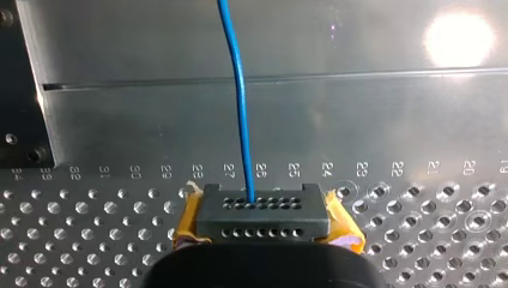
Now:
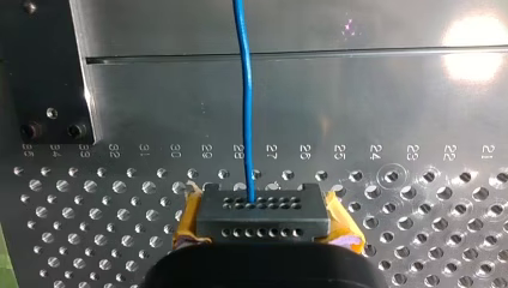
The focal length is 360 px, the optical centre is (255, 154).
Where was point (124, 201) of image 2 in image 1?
[87, 221]
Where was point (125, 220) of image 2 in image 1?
[89, 239]
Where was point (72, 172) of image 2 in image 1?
[35, 194]
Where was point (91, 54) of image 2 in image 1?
[49, 81]
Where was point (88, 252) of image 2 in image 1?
[54, 271]
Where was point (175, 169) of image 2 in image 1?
[136, 190]
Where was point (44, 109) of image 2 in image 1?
[4, 135]
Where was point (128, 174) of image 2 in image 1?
[90, 195]
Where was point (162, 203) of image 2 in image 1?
[124, 222]
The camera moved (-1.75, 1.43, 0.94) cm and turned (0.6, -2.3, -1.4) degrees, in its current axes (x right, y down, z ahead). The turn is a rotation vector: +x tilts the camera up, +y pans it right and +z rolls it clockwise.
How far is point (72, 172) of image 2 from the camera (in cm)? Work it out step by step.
Same point in image 1: (35, 194)
Lens distortion: small
Without the rotation = (35, 194) rotated by (-0.6, 2.3, 1.4) degrees = (53, 192)
Shift in y = 192 − 172 = 20 px
Pixels from centre = 192 − 154 = 38 px
Depth = (focal length × move down − pixels from centre × move ahead) ÷ shift = (360 × 1.43 − 38 × 0.94) ÷ 20 = (514.8 − 35.72) ÷ 20 = 479.08 ÷ 20 = 24.0 cm
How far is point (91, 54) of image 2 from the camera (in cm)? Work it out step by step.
Same point in image 1: (49, 81)
Lens distortion: small
Without the rotation = (49, 81) rotated by (-0.6, 2.3, 1.4) degrees = (70, 82)
Shift in y = 82 − 54 = 28 px
Pixels from centre = 82 − 154 = -72 px
Depth = (focal length × move down − pixels from centre × move ahead) ÷ shift = (360 × 1.43 − (-72) × 0.94) ÷ 28 = (514.8 − (-67.68)) ÷ 28 = 582.48 ÷ 28 = 20.8 cm
